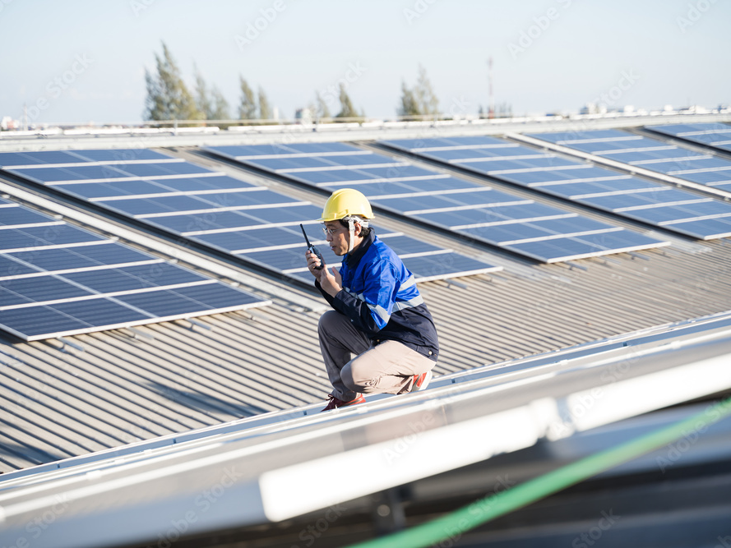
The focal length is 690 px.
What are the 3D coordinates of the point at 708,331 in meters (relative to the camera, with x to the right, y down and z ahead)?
(2.56, 0.43, 5.16)

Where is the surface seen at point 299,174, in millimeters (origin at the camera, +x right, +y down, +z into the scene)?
(-1893, -2866, 19923)

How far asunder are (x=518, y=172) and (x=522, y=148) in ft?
12.1

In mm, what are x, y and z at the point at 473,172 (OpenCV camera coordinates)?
(3575, -3356, 22951)

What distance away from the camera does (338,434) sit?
339cm

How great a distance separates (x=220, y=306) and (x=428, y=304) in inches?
164

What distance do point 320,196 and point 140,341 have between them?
859 cm

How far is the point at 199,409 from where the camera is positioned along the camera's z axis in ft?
32.4

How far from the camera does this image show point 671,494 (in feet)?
9.97

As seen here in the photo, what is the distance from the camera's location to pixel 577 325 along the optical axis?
1383 centimetres

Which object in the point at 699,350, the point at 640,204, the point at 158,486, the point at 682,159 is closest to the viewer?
the point at 158,486

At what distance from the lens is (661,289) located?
52.7ft

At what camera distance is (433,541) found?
2.86 m

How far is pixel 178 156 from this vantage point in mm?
20675

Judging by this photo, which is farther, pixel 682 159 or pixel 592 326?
pixel 682 159

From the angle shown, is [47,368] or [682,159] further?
[682,159]

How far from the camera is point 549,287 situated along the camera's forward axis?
15669 mm

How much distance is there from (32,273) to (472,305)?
8.39 m

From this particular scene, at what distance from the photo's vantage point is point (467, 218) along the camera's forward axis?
1859cm

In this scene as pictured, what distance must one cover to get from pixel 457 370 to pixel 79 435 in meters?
5.90

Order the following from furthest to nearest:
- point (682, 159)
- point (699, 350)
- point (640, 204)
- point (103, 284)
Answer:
point (682, 159) → point (640, 204) → point (103, 284) → point (699, 350)

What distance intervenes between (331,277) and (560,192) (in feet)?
56.9

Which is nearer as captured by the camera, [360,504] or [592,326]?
[360,504]
